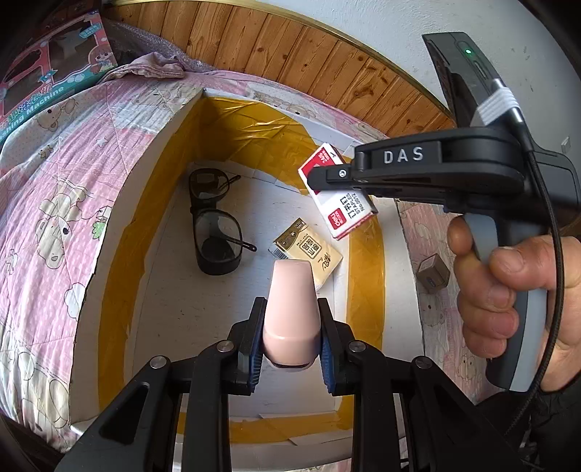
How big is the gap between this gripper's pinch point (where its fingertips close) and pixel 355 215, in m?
0.076

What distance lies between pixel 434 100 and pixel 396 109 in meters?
0.134

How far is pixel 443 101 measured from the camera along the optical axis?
0.448 meters

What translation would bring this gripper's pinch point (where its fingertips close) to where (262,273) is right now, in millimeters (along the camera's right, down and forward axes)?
(-31, -4, 120)

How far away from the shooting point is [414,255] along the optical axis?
0.390 m

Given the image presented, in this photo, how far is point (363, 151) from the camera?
9.5cm

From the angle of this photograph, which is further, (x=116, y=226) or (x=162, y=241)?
(x=162, y=241)

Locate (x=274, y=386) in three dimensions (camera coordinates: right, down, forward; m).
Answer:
(-0.016, 0.143, 0.196)

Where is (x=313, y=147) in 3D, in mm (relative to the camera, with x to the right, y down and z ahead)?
(29, -124, 260)

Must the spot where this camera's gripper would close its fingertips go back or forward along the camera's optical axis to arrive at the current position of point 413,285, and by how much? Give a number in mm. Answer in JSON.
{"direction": "forward", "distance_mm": 31}

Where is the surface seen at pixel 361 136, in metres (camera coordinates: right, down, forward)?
(0.200, -0.307, 0.548)

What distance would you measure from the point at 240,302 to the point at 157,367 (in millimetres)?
164

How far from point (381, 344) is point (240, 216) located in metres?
0.215

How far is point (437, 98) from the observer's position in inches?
17.56

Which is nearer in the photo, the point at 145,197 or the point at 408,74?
the point at 145,197

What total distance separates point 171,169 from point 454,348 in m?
0.557

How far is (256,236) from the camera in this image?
0.269 metres

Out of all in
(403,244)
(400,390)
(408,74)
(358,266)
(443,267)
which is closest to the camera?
(400,390)

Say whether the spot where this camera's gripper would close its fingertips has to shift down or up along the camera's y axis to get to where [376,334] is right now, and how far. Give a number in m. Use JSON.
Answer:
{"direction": "down", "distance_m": 0.048}

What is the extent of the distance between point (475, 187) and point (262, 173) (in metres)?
0.272

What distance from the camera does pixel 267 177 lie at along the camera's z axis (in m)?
0.309

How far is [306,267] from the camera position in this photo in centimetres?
11.9

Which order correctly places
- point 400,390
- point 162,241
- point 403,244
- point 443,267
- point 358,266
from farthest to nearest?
point 443,267
point 358,266
point 162,241
point 403,244
point 400,390

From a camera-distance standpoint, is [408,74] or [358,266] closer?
[358,266]

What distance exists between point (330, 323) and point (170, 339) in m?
0.167

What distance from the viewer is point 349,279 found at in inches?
10.15

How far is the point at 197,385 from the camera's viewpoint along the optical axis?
57 millimetres
